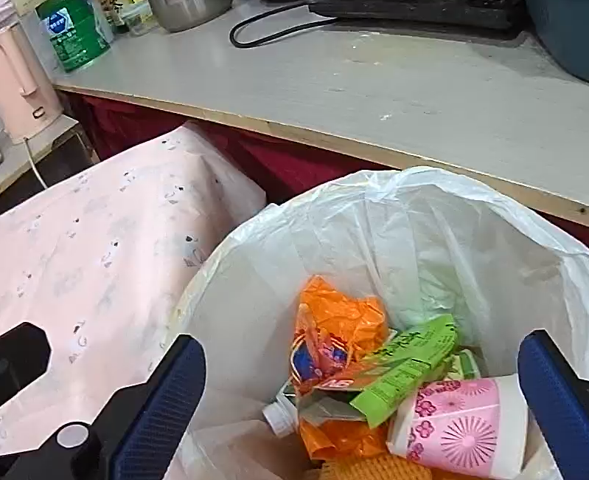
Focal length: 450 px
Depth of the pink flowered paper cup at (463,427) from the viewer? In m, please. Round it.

0.25

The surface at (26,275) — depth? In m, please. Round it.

0.41

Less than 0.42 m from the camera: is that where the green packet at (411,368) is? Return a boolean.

true

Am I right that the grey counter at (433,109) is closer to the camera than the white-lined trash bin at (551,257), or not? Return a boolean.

false

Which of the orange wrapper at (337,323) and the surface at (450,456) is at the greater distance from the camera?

orange wrapper at (337,323)

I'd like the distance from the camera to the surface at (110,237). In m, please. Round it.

0.40

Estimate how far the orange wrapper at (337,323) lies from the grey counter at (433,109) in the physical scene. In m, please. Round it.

0.19

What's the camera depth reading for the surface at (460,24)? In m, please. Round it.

0.42

